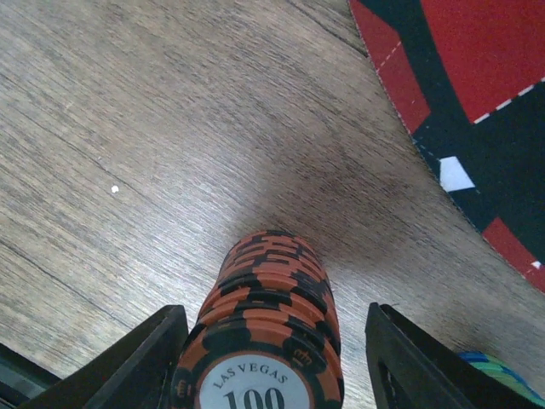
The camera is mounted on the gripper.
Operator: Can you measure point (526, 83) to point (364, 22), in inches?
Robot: about 2.2 in
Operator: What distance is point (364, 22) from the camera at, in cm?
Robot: about 10.7 cm
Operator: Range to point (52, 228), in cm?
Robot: about 13.3 cm
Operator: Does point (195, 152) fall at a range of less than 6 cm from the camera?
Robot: nope
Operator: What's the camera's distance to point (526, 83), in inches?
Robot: about 4.1 in
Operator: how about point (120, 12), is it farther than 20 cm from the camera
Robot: nope
